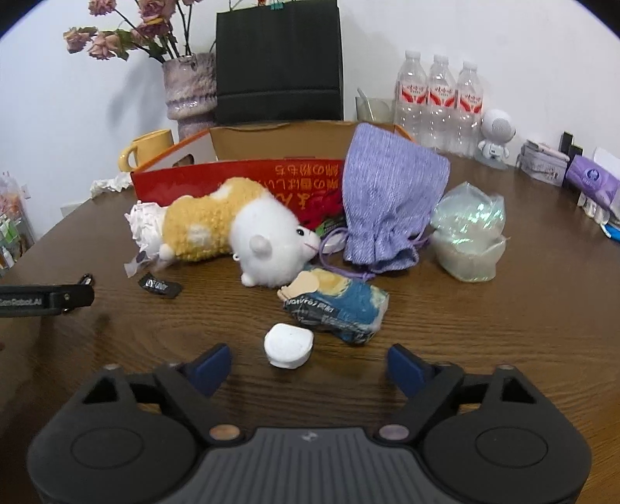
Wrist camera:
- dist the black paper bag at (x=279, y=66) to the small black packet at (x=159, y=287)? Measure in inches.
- Roughly 18.5 in.
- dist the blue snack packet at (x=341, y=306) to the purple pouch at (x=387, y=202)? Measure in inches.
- Roughly 3.5 in.
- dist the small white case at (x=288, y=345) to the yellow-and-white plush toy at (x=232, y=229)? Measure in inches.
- Roughly 4.2 in.
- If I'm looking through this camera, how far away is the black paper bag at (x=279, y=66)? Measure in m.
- That's 0.436 m.
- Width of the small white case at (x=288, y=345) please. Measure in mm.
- About 29 mm across.
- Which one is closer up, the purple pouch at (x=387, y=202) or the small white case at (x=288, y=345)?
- Closer: the small white case
